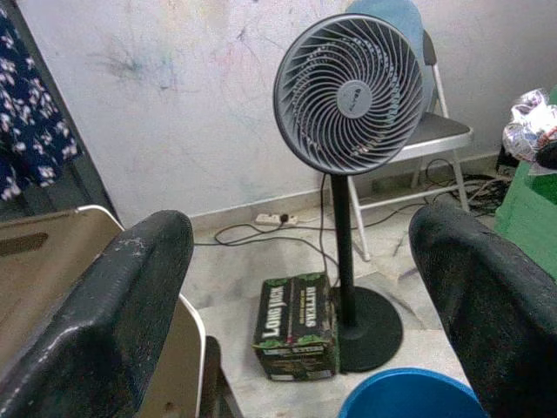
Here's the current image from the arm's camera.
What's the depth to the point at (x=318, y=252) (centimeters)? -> 128.5
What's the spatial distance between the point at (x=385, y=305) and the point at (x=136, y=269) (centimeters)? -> 104.4
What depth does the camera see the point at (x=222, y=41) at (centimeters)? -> 121.8
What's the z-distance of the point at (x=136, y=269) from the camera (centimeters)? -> 6.6
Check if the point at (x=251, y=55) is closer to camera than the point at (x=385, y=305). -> No
